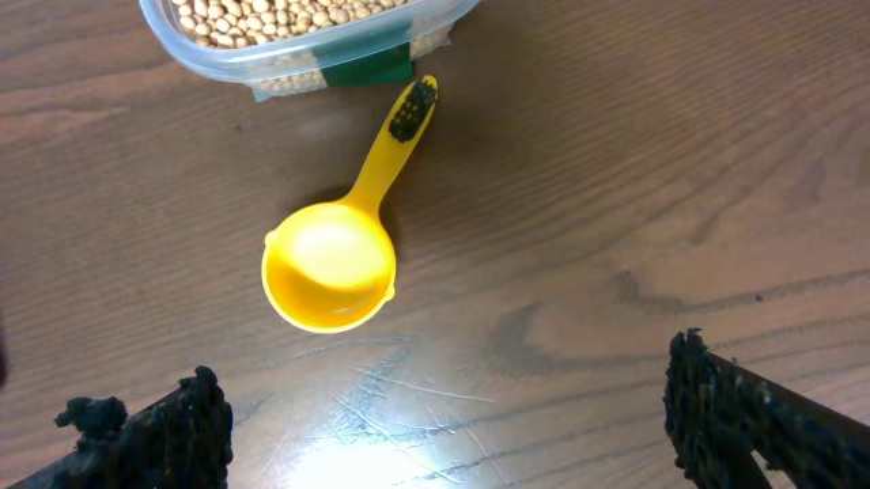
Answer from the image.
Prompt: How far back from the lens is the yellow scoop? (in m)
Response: About 0.226 m.

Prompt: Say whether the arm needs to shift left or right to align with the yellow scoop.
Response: My answer: left.

